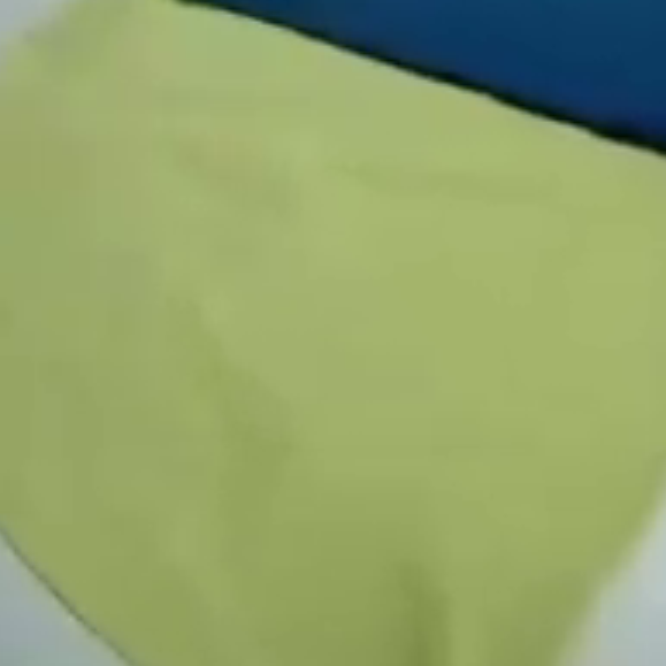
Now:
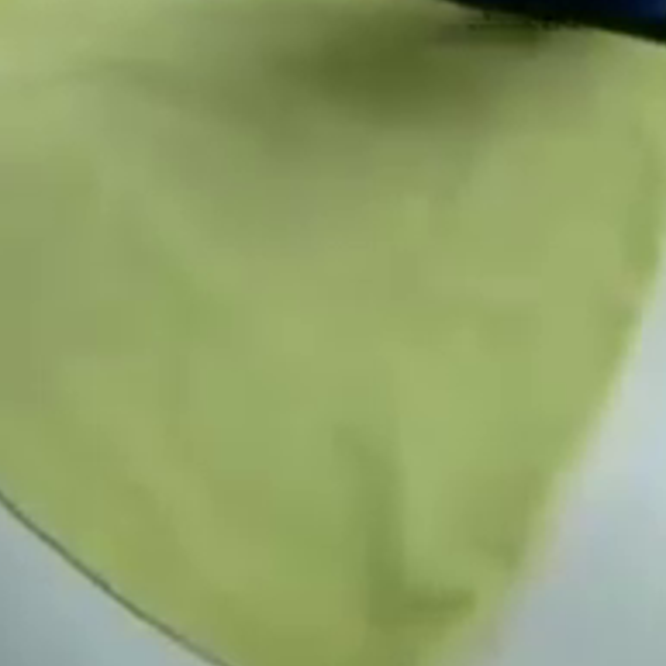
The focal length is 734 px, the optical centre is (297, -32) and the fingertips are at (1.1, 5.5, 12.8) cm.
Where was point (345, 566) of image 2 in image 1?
[383, 660]
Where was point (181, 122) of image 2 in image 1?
[231, 205]
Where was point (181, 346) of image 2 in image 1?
[222, 434]
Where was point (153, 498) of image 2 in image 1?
[192, 585]
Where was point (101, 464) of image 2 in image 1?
[140, 548]
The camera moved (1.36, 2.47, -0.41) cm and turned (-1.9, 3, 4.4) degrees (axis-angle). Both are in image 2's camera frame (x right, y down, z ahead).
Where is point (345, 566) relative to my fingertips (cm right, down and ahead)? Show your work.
Same point in image 1: (383, 660)
Lens distortion: too large to triangulate
Depth ≈ 12.7 cm
Right of the camera ≈ 1.1 cm
Down from the camera ≈ 13.7 cm
Offset = (right, down, depth) − fingertips = (1.1, 13.7, 12.7) − (1.1, 5.5, 12.8) = (0.0, 8.2, -0.1) cm
Would closing now pinch that exact spot? no
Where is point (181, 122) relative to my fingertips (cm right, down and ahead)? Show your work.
Same point in image 1: (231, 205)
Lens distortion: too large to triangulate
Depth ≈ 26.0 cm
Right of the camera ≈ -4.2 cm
Down from the camera ≈ 5.6 cm
Offset = (right, down, depth) − fingertips = (-4.2, 5.6, 26.0) − (1.1, 5.5, 12.8) = (-5.3, 0.1, 13.2) cm
Would closing now pinch that exact spot? no
